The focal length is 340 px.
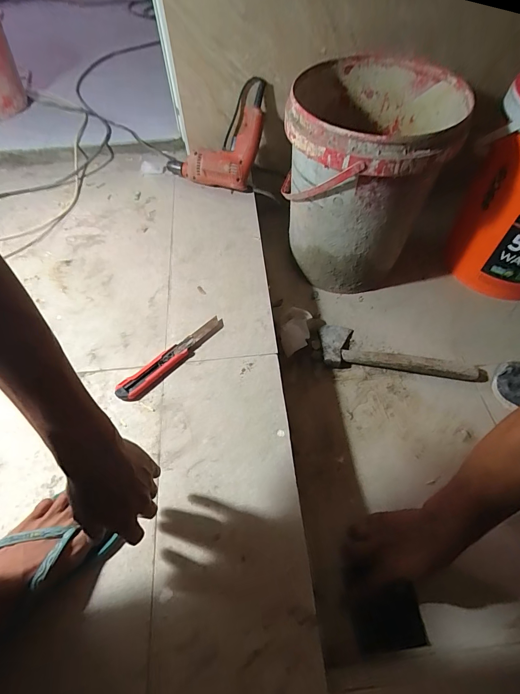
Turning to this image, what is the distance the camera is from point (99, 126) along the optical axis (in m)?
1.004

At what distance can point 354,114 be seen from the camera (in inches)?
31.04

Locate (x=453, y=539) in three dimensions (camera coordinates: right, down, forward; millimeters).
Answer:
(242, 241, 425)

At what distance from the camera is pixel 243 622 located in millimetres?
398

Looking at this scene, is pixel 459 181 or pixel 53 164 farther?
pixel 53 164

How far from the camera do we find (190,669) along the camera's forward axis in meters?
0.380

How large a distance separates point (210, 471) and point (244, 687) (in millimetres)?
232

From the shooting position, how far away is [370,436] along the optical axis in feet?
2.098

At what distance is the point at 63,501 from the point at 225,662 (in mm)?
276

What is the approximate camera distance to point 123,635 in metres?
0.402

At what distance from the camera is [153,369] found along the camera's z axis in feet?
1.878

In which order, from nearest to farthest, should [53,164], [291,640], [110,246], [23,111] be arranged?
[291,640] → [110,246] → [53,164] → [23,111]

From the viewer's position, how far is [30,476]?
0.495m

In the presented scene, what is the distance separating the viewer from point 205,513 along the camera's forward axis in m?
0.463

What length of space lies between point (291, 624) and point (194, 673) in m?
0.118

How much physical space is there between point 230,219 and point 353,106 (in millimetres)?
377

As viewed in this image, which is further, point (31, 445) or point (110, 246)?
point (110, 246)

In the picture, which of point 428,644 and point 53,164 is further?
point 53,164

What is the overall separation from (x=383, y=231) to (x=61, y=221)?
726 millimetres

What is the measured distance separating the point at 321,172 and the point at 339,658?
0.761 m

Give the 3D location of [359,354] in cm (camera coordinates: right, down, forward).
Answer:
(21.2, 1.6, 71.9)

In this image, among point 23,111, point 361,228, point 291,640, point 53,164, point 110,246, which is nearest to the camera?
point 291,640

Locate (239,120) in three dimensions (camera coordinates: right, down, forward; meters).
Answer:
(-0.051, -0.565, 0.844)
